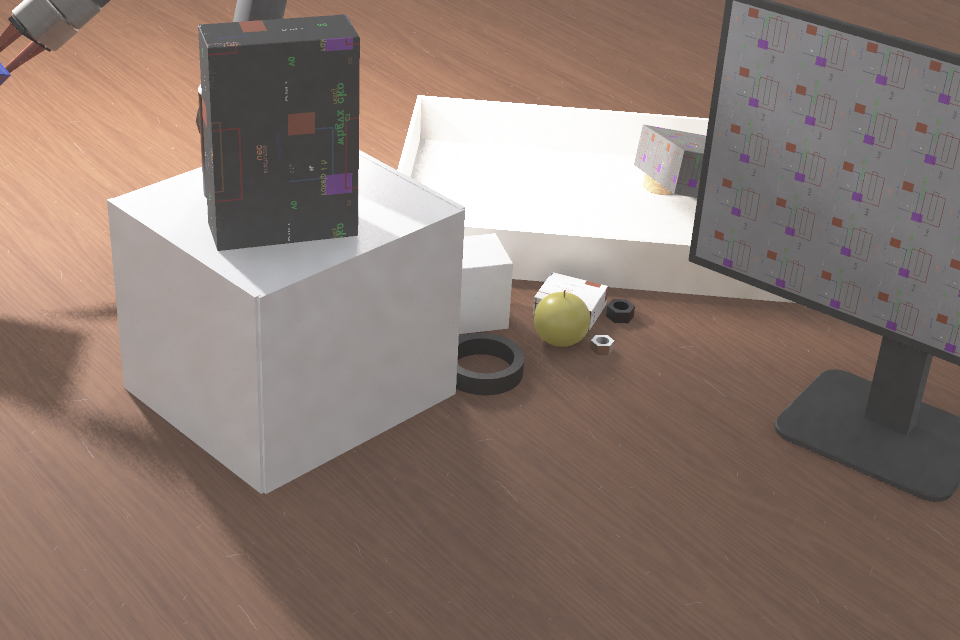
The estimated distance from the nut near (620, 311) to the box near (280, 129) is 0.61 metres.
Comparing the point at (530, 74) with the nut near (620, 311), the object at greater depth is the point at (530, 74).
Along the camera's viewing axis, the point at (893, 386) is 1.81 metres out.
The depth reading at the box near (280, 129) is 1.57 metres.
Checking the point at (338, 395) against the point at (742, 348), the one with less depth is the point at (338, 395).
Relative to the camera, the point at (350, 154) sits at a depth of 1.61 metres.
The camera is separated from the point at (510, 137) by 2.42 metres.
